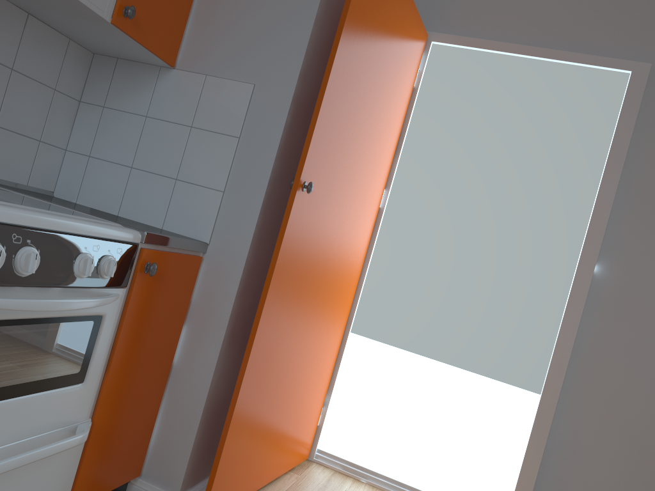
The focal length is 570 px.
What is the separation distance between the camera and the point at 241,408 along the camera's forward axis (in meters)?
1.82

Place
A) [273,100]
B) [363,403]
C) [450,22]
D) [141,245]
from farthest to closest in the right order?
1. [363,403]
2. [450,22]
3. [273,100]
4. [141,245]

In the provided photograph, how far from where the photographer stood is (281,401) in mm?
2116

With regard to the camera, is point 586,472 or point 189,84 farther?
point 586,472

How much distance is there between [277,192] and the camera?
193 cm

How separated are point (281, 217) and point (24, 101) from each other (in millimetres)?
930

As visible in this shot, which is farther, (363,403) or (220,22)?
(363,403)

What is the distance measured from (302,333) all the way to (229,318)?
15.7 inches

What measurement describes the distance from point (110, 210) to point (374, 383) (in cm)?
864

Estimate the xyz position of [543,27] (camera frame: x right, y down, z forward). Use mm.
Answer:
(1031, -939, 2510)

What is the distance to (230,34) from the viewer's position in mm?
1930

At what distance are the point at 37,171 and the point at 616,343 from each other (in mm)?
2324

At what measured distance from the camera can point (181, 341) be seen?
187 cm

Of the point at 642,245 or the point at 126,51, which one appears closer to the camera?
the point at 126,51

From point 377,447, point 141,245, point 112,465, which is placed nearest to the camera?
point 141,245

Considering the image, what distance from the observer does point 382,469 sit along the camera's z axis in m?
5.91

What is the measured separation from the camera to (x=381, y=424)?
298 inches

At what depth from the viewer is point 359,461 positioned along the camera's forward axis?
234 inches

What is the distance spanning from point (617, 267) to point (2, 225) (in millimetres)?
2234

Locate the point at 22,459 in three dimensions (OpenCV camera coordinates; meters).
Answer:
(-0.63, 0.48, 1.24)

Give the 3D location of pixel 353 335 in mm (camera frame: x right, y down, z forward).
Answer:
(1178, 2638, 15546)

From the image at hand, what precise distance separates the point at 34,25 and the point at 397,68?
1350 mm

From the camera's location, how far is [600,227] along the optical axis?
2.33 meters
